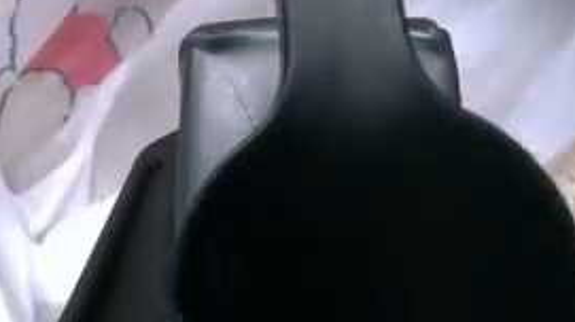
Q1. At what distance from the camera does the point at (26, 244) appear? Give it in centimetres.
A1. 28.1 centimetres

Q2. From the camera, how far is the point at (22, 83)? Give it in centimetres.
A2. 30.2 centimetres

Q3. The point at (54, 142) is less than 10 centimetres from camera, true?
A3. No

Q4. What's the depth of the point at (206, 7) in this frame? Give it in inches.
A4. 11.8 inches

